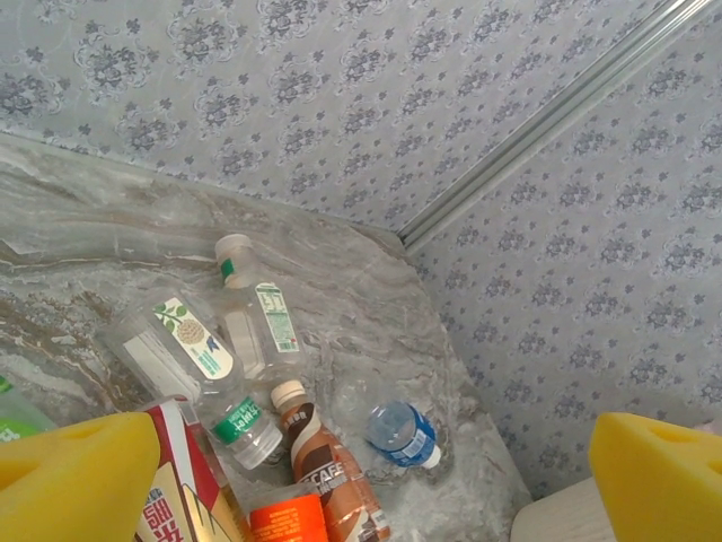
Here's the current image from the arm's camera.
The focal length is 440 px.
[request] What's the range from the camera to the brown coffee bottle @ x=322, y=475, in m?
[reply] 0.377 m
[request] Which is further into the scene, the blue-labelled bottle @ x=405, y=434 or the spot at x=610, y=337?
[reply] The spot at x=610, y=337
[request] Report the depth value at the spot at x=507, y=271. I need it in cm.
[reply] 79.7 cm
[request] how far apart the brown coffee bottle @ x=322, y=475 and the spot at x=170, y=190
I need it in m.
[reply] 0.359 m
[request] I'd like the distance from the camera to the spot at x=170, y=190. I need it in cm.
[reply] 51.6 cm
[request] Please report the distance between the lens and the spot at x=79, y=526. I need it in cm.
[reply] 7.1 cm
